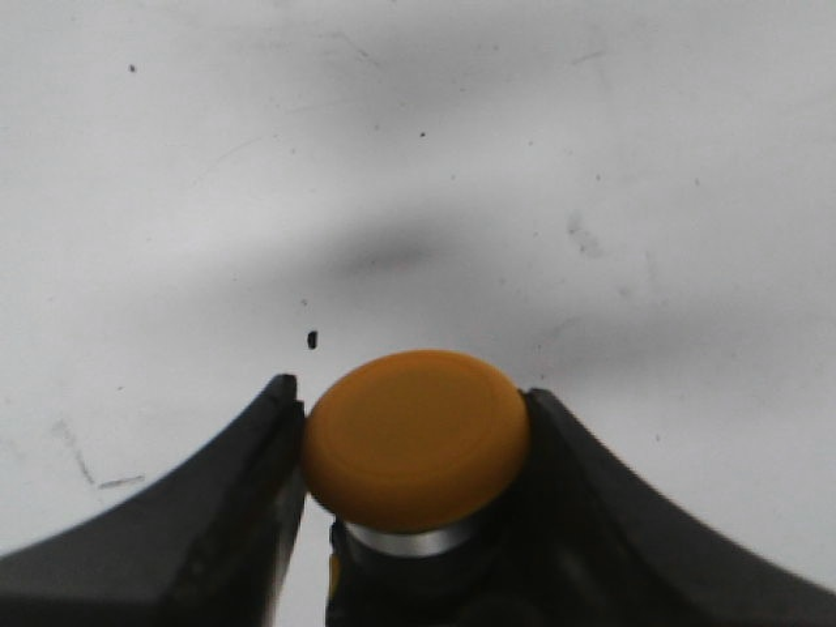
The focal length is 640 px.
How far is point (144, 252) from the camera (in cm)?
19.9
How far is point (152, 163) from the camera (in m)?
0.194
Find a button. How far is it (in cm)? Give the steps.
Position in the image: (416, 438)
Opposite edges: (303, 441), (528, 441)
Size in the image = 528 - 303 = 225 px
Real size ≈ 3.7 cm
Distance from the camera = focal length · real size / size in the image = 640 · 3.7 / 225 = 10.5 cm
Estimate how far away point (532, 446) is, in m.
0.106
